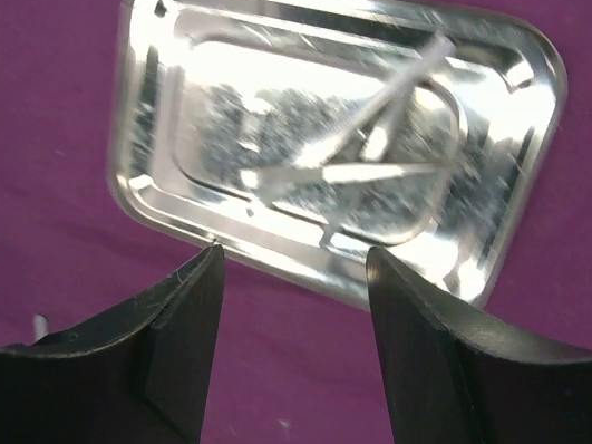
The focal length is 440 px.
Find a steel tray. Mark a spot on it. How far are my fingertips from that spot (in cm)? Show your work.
Where the fingertips would meet: pixel (294, 257), depth ~ 14.9 cm
Steel tray: pixel (243, 63), depth ~ 25.4 cm
Forward = object depth - fingertip depth = 25.4 - 14.9 = 10.5 cm
Right of the fingertips ~ -3.1 cm
Down from the fingertips ~ -10.0 cm
Total distance = sqrt(forward**2 + right**2 + down**2) = sqrt(10.5**2 + (-3.1)**2 + (-10.0)**2) = 14.8 cm
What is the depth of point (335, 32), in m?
0.233
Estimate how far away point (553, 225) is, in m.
0.218
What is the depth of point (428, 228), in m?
0.239
